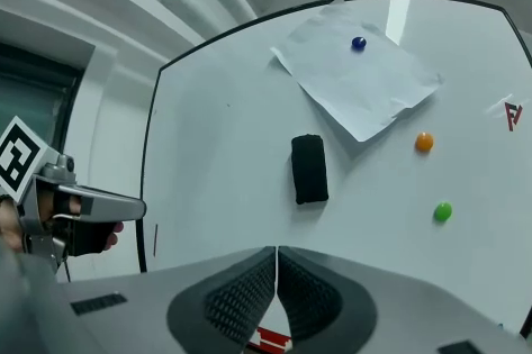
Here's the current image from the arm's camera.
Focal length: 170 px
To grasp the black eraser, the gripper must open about 5.5 centimeters.
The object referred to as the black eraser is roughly 10.8 centimeters long.
